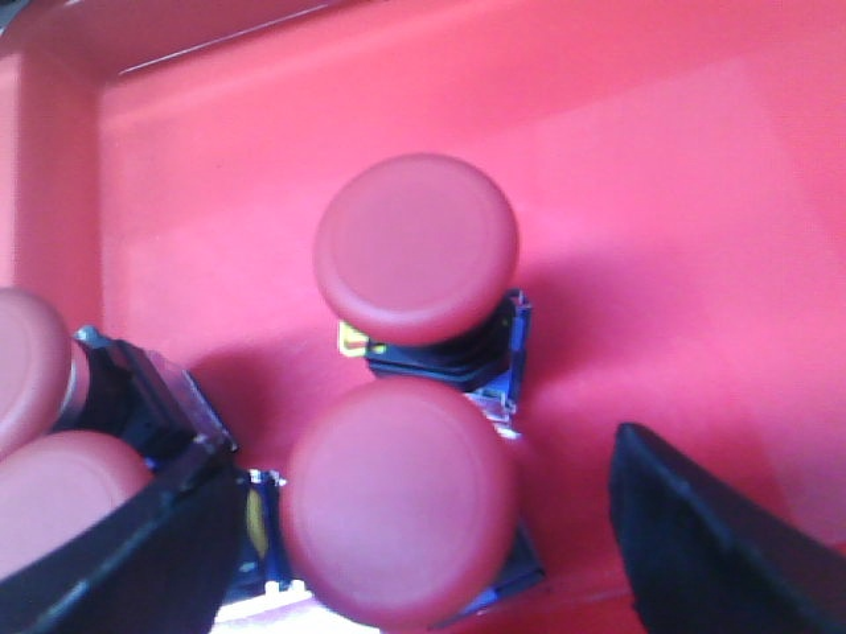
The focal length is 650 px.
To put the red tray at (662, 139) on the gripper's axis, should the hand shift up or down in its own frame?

Go up.

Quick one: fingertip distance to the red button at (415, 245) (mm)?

42mm away.

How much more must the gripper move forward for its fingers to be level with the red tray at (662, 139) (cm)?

About 11.1cm, forward only.

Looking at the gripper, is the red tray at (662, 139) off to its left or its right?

Right for the red tray at (662, 139).

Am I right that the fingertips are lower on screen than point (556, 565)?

No.

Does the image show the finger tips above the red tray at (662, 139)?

No.

